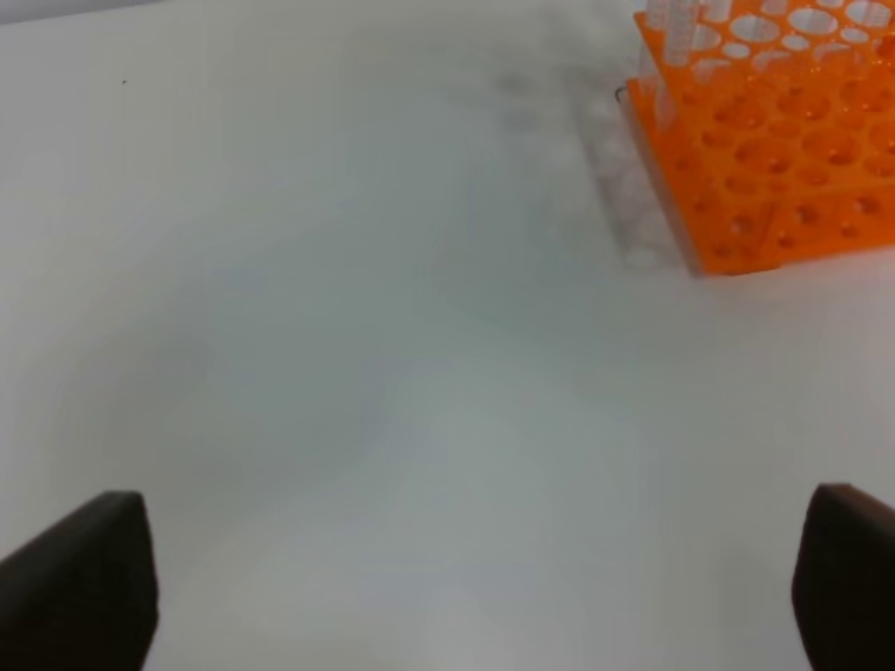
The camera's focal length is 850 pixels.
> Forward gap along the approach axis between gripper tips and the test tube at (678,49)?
Measured along the approach axis, the fingertips are short of the test tube at (678,49) by 0.362 m.
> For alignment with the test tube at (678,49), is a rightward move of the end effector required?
Yes.
